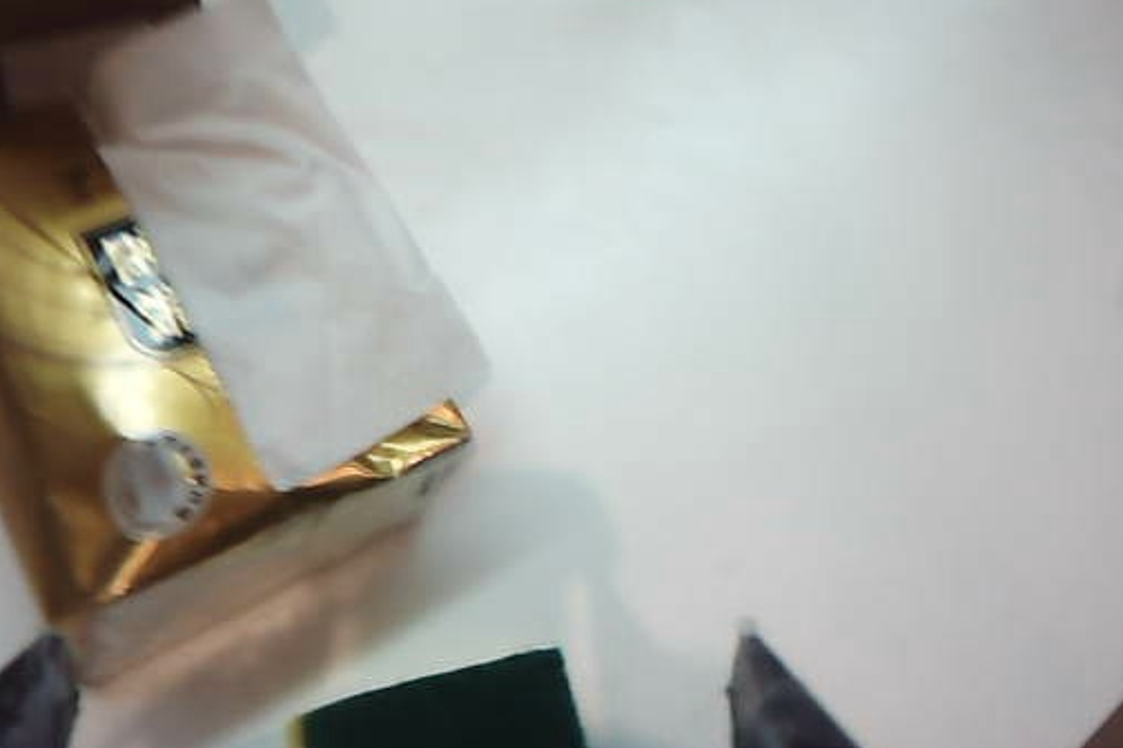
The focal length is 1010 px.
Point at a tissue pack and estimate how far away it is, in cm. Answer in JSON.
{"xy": [150, 526], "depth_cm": 21.9}
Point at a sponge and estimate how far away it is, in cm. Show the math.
Location: (491, 731)
Edges: (293, 724), (580, 724)
Span in the image = 580 - 293 = 287 px
True span ~ 7.1 cm
Depth = focal length * true span / span in the image = 1010 * 7.1 / 287 = 25.0 cm
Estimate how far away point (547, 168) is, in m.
0.386
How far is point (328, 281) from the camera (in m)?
0.265
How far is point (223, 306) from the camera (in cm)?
24.8
